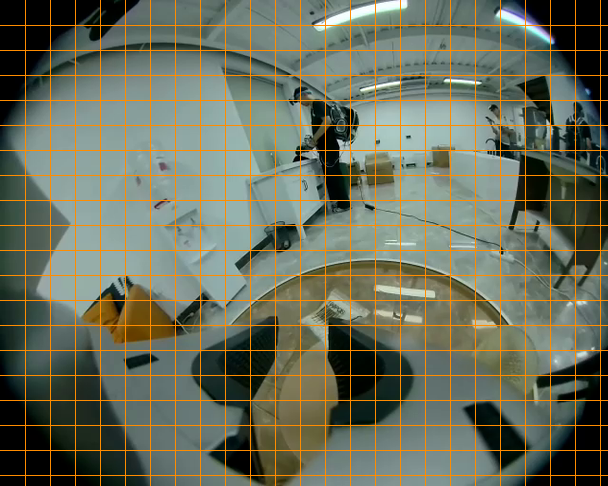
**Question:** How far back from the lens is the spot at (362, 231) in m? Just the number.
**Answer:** 1.37

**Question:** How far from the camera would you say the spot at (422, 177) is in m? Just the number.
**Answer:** 2.51

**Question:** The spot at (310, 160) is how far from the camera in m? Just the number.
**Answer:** 1.64

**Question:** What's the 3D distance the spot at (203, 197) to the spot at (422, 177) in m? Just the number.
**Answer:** 4.03

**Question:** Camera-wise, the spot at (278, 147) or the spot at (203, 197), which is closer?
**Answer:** spot at (203, 197)

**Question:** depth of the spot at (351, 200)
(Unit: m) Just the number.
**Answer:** 2.30

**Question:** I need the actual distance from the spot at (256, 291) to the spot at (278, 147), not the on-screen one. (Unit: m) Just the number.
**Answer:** 2.18

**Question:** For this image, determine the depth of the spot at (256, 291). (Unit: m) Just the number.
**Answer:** 1.10

